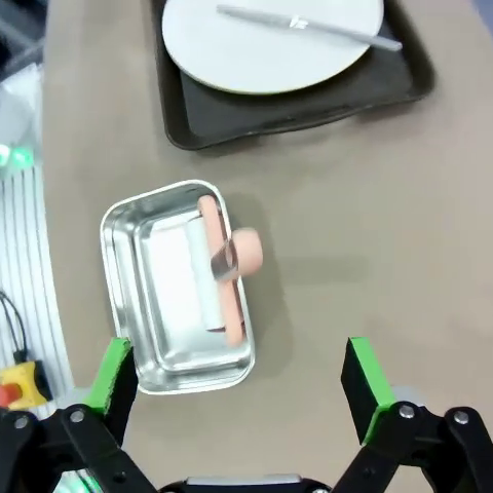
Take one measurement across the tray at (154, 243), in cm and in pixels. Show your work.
Physical size ~ 18.7 cm
Edges: (153, 191), (197, 391)
Apparent size = sqrt((197 - 153)**2 + (391 - 191)**2) = 205 px
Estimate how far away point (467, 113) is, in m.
0.327
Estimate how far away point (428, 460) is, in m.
0.086
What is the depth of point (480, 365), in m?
0.312
